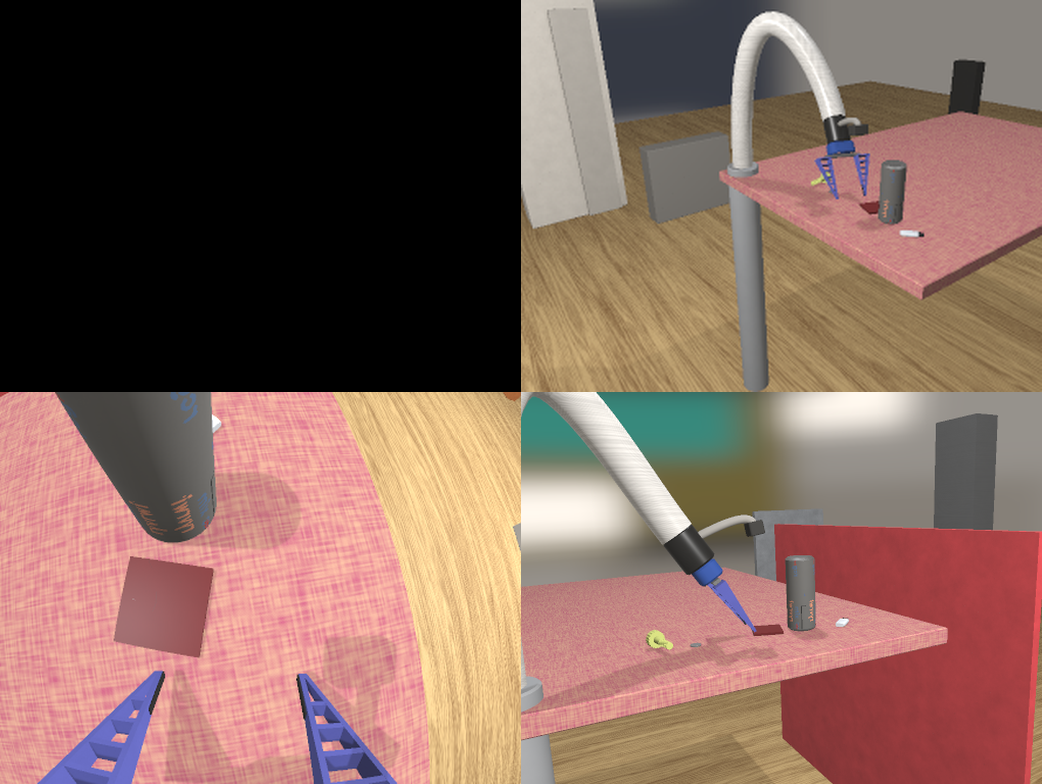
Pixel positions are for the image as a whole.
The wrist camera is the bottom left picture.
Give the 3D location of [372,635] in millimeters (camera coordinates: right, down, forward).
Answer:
(75, 31, 183)

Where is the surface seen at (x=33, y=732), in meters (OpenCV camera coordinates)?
(-0.157, 0.102, 0.142)

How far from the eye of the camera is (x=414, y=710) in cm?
17.7

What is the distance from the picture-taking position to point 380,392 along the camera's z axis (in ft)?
4.198

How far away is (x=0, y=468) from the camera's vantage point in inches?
6.85

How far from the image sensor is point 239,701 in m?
0.166

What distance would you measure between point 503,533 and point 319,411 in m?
1.638

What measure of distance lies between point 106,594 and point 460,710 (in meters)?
1.392

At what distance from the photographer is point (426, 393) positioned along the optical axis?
1.350m

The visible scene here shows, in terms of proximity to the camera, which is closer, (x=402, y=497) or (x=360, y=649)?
(x=360, y=649)

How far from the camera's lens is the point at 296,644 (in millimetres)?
176

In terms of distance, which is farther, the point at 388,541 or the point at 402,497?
the point at 402,497

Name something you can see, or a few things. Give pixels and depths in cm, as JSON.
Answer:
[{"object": "can", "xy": [150, 446], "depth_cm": 8.4}, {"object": "tile", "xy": [164, 605], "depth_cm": 16.6}]

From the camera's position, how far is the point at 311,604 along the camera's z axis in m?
0.182

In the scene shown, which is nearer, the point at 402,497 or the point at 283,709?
the point at 283,709

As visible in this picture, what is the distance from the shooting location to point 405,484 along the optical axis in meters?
1.163

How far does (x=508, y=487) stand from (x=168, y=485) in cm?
208.0

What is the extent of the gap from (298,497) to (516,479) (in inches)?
84.80
